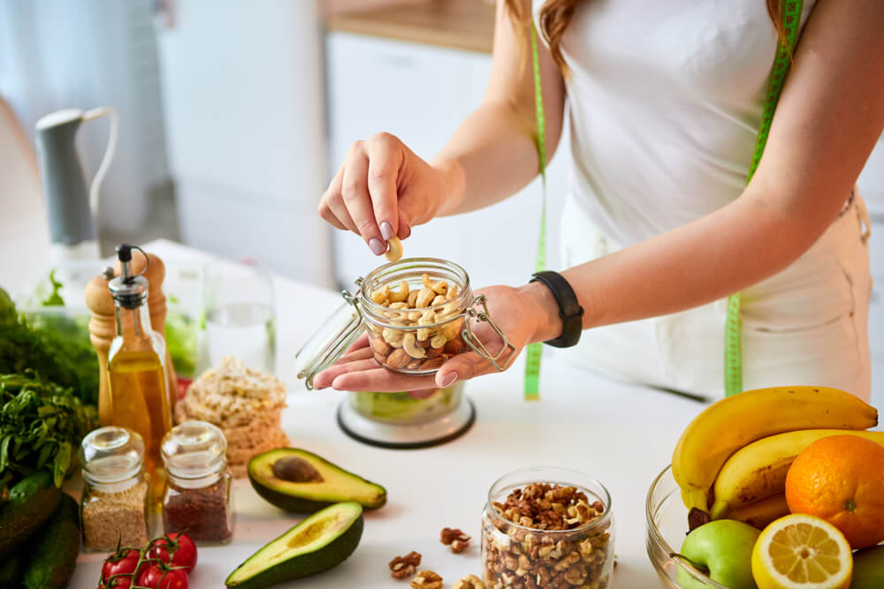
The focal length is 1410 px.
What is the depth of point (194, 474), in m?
1.100
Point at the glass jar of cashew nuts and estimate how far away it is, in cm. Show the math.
Pixel: (405, 320)
Opposite edges: (299, 351), (486, 307)
Span in the image = sqrt((486 - 299)**2 + (351 - 307)**2) = 192 px
Physical span ~ 14.4 cm
Distance = focal length * physical span / span in the image = 1410 * 14.4 / 192 = 105.8 cm
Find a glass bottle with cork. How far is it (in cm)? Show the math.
Pixel: (138, 366)
Opposite edges: (124, 244), (157, 489)
Span in the image = sqrt((157 - 124)**2 + (489 - 244)**2) = 247 px
Physical span ~ 20.1 cm
Distance = focal length * physical span / span in the image = 1410 * 20.1 / 247 = 114.7 cm
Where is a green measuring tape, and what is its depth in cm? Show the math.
Pixel: (541, 241)
Opposite edges: (533, 24), (533, 400)
Span in the image = 400 - 24 = 376 px
Physical span ~ 35.8 cm
Distance = focal length * physical span / span in the image = 1410 * 35.8 / 376 = 134.2 cm
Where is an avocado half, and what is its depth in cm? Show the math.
Pixel: (308, 481)
Opposite edges: (248, 471), (384, 497)
Span in the image = sqrt((384 - 248)**2 + (497 - 471)**2) = 138 px
Physical span ~ 11.5 cm
Distance = focal length * physical span / span in the image = 1410 * 11.5 / 138 = 117.5 cm
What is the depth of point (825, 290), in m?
1.328
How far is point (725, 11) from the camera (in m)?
1.195
